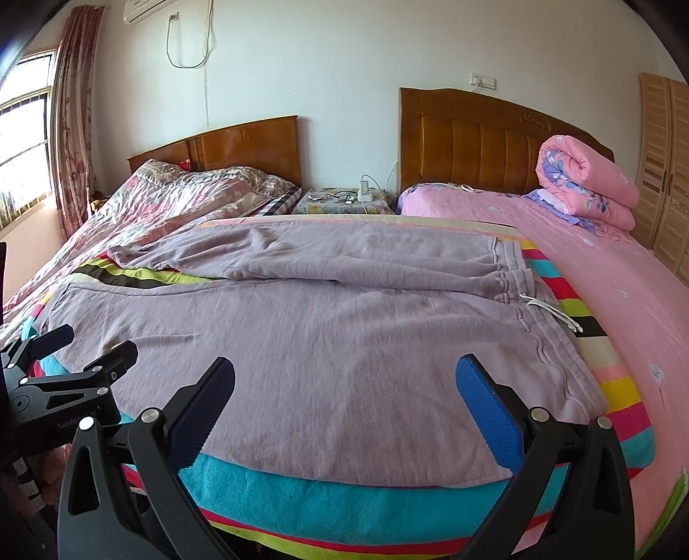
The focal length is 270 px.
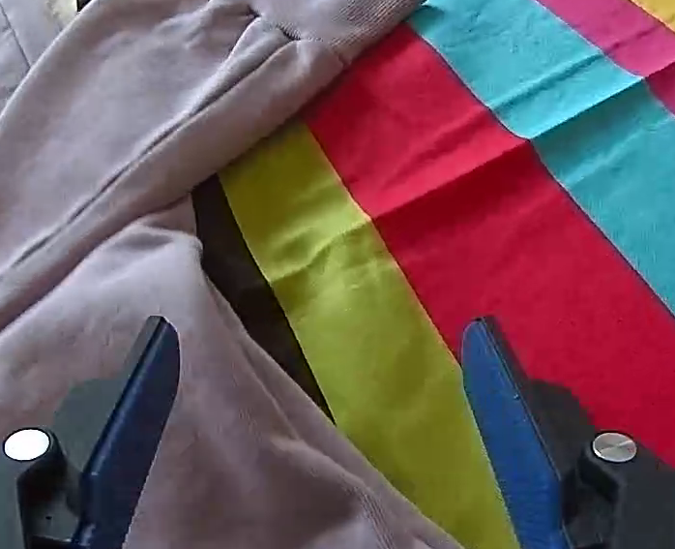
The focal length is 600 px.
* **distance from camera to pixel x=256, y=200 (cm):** 22.7
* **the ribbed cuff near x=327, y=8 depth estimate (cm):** 27.0
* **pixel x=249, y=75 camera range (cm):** 23.9
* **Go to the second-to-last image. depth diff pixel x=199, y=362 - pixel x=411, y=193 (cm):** -100.2
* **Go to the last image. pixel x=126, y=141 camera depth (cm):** 23.4
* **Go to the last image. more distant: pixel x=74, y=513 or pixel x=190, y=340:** pixel x=190, y=340
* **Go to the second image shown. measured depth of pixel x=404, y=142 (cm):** 23.3
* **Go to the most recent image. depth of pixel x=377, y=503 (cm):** 15.0
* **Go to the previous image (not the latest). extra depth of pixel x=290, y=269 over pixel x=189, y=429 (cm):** 30.1
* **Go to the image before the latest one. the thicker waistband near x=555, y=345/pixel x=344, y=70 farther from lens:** pixel x=344, y=70
